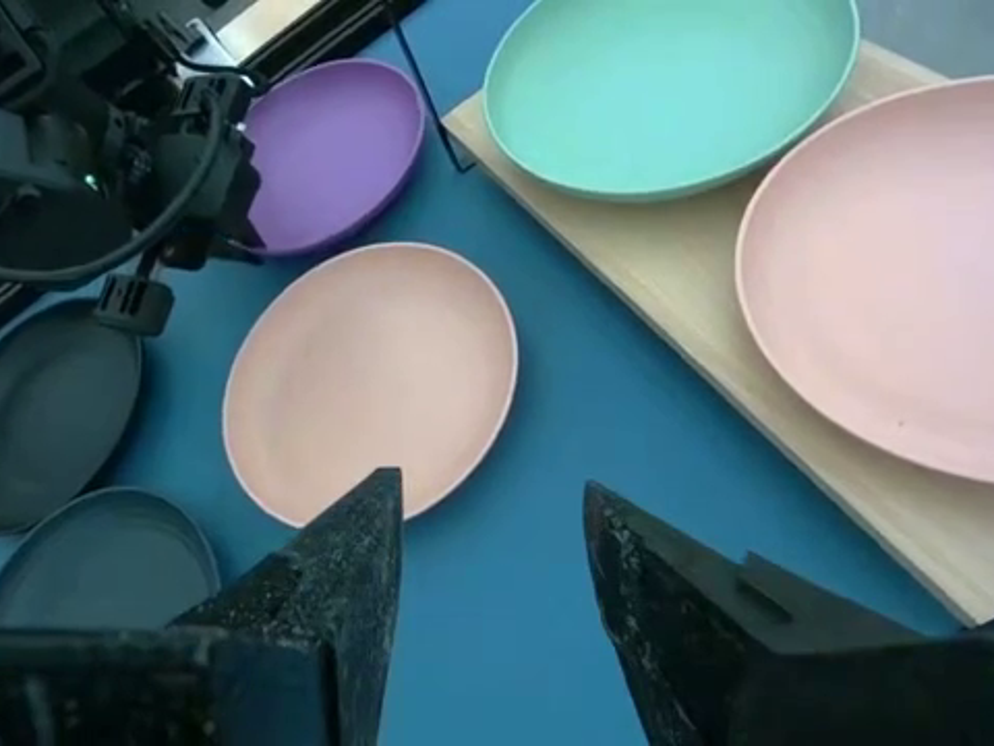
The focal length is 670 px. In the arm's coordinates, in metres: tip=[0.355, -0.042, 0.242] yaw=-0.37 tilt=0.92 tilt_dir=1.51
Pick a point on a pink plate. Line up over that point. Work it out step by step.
Pink plate: at (910, 231)
Going straight down, the gripper lands at: (635, 647)
Error right in the image ~ 0.154 m
Error up in the image ~ 0.176 m
Image right, in the arm's axes = (cos(yaw), sin(yaw)) = (cos(-0.37), sin(-0.37)) = (0.932, -0.362)
Image up, in the arm's axes = (-sin(yaw), cos(yaw)) = (0.362, 0.932)
Move = error right * image right + error up * image up = 0.154 * (0.932, -0.362) + 0.176 * (0.362, 0.932) = (0.207, 0.108) m
Target = tip + move = (0.355, -0.042) + (0.207, 0.108) = (0.562, 0.066) m
Length of the move = sqrt(0.207**2 + 0.108**2) = 0.233 m
Lined up to begin with (within 0.02 m)? 0.233 >= 0.02, so no
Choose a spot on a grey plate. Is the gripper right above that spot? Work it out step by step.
Grey plate: at (110, 568)
Going straight down, the gripper lands at: (635, 647)
Error right in the image ~ -0.318 m
Error up in the image ~ 0.061 m
Image right, in the arm's axes = (cos(yaw), sin(yaw)) = (cos(-0.37), sin(-0.37)) = (0.932, -0.362)
Image up, in the arm's axes = (-sin(yaw), cos(yaw)) = (0.362, 0.932)
Move = error right * image right + error up * image up = -0.318 * (0.932, -0.362) + 0.061 * (0.362, 0.932) = (-0.274, 0.172) m
Target = tip + move = (0.355, -0.042) + (-0.274, 0.172) = (0.081, 0.130) m
Length of the move = sqrt((-0.274)**2 + 0.172**2) = 0.324 m
Lined up (within 0.02 m)? 0.324 >= 0.02, so no
